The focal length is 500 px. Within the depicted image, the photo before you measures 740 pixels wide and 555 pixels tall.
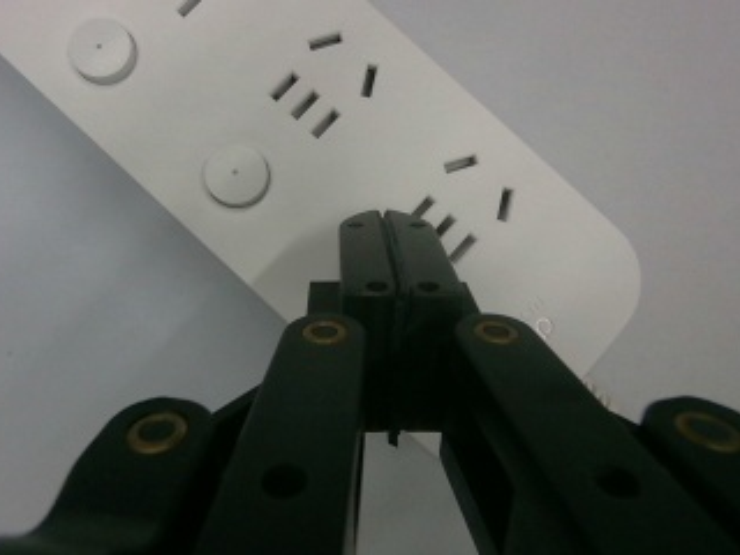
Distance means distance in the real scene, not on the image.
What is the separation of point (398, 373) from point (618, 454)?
1.40 inches

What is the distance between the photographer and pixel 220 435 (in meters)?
0.066

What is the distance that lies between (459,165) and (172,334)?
3.53 inches

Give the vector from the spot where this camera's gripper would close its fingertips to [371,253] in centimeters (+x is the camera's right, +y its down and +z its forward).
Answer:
(0.0, 0.0, -1.9)

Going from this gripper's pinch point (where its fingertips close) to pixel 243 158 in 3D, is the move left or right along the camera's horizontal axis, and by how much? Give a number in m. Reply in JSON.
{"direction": "left", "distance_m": 0.028}

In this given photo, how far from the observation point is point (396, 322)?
0.081 m

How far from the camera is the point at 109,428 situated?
0.059m

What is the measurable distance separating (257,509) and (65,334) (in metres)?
0.116

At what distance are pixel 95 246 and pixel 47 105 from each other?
44 mm

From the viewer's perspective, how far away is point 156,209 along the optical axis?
0.141 meters

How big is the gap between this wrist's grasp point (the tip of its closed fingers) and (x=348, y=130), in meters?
0.030

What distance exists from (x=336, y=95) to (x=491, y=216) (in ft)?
0.148

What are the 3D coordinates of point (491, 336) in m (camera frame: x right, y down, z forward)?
(0.018, 0.009, 0.077)

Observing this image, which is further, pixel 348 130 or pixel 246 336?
pixel 246 336

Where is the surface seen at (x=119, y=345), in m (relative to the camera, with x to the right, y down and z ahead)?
(-0.070, 0.019, 0.137)

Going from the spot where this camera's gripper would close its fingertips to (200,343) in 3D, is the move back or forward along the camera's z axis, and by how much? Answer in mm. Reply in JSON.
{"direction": "forward", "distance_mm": 32}

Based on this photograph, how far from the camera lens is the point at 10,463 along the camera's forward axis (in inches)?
5.22

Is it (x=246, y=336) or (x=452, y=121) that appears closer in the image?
(x=452, y=121)

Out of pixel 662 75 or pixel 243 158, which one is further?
pixel 662 75

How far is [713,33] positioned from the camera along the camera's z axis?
15.7cm

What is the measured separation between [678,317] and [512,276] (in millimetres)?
68

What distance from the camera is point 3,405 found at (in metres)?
0.133

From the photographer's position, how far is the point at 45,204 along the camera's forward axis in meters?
0.138

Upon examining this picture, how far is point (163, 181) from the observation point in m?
0.111

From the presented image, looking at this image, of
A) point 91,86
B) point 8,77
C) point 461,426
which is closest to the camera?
point 461,426

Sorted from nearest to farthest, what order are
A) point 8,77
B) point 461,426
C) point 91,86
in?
point 461,426
point 91,86
point 8,77

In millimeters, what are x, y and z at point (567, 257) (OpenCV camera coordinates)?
(45, -5, 117)
